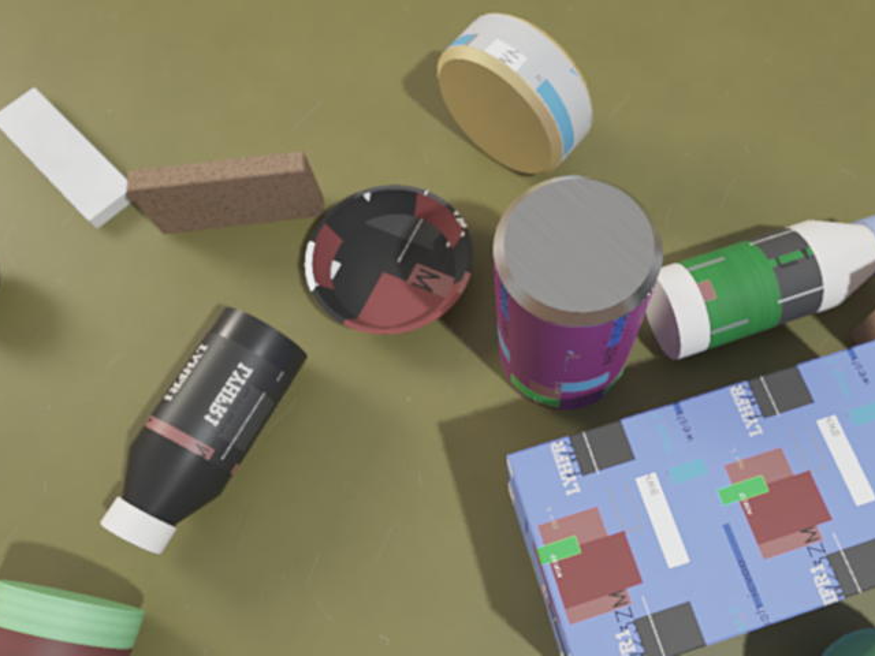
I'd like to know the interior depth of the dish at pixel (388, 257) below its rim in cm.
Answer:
1.5
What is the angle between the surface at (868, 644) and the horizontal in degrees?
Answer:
64
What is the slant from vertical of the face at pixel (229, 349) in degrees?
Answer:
90
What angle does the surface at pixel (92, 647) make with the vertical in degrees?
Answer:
35
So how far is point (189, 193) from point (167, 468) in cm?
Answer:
14.8
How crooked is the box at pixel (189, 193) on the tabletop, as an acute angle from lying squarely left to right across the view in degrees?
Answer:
5
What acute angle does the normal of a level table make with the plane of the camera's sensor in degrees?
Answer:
67
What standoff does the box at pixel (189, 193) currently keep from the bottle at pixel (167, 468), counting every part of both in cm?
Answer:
6.5
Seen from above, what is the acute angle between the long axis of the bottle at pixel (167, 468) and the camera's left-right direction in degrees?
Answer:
61
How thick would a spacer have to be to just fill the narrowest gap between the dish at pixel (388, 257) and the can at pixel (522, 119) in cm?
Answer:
4.5
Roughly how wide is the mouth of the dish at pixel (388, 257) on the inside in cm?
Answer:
8.4
